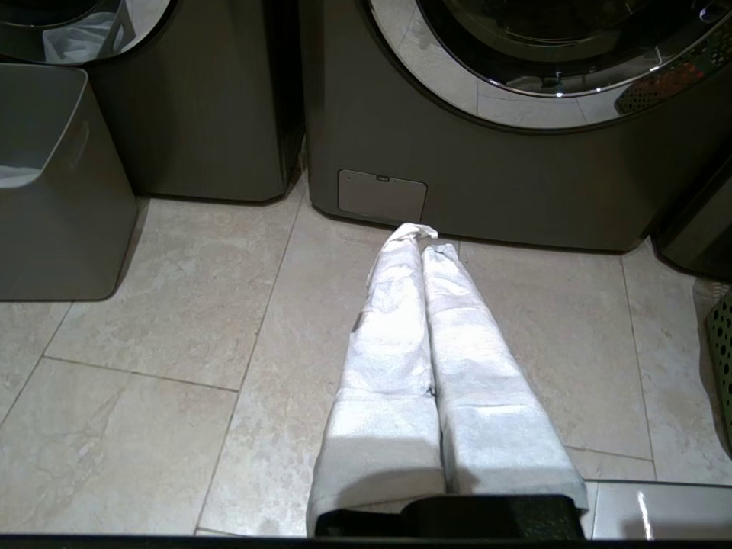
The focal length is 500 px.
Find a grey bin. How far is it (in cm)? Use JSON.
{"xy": [23, 242], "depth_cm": 70.9}
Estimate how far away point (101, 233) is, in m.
0.793
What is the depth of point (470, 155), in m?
0.808
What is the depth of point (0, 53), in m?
0.745
